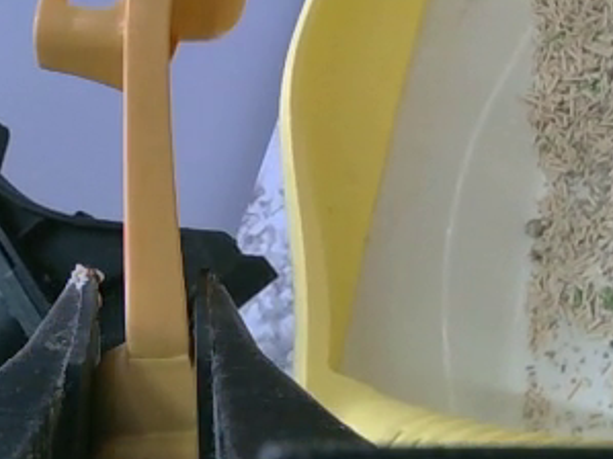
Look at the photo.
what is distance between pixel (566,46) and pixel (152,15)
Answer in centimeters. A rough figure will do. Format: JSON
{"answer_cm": 30}
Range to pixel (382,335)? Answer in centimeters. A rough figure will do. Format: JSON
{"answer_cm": 38}
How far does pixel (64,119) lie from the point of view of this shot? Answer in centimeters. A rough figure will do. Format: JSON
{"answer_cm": 79}
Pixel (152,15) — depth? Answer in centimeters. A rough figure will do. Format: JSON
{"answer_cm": 15}
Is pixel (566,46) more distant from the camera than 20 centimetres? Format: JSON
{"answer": true}
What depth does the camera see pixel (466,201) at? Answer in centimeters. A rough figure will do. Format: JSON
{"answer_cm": 40}
